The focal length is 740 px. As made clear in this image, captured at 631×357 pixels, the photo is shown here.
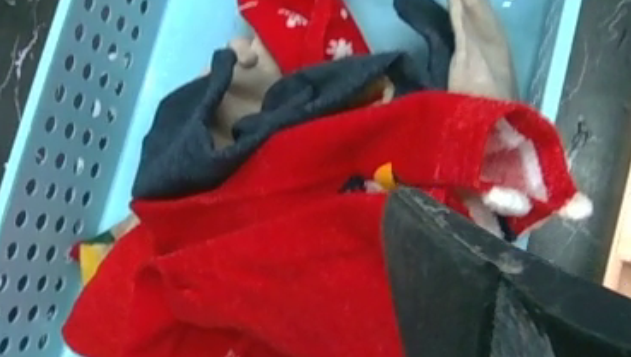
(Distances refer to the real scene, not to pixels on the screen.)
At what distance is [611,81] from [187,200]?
19.9 cm

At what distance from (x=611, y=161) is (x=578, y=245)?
40mm

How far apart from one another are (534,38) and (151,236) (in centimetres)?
19.8

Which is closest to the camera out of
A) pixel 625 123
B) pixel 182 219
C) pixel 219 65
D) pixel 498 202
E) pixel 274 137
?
pixel 498 202

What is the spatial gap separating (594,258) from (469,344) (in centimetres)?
25.6

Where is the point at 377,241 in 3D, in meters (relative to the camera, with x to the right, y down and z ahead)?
(0.019, 0.020, 0.252)

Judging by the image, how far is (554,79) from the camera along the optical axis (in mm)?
271

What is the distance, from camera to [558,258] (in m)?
0.345

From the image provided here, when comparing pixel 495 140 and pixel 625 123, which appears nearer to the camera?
pixel 495 140

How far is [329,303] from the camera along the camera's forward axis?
0.263 meters

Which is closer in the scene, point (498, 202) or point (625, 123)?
point (498, 202)

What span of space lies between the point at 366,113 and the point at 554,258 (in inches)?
5.43

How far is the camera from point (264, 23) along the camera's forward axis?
1.129 feet

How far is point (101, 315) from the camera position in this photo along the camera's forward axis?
0.344 metres

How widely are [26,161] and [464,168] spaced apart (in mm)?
192

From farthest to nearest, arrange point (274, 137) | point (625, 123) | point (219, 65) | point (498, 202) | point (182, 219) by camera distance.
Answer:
1. point (625, 123)
2. point (219, 65)
3. point (182, 219)
4. point (274, 137)
5. point (498, 202)

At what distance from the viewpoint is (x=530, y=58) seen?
1.150 feet

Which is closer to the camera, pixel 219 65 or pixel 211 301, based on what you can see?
pixel 211 301

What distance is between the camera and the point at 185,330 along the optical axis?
1.095 ft

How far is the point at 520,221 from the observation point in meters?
0.245

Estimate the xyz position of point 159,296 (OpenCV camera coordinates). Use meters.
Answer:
(-0.070, 0.052, 0.328)

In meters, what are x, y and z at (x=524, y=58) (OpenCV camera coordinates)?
(0.094, -0.056, 0.352)

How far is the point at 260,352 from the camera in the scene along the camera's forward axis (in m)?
0.310
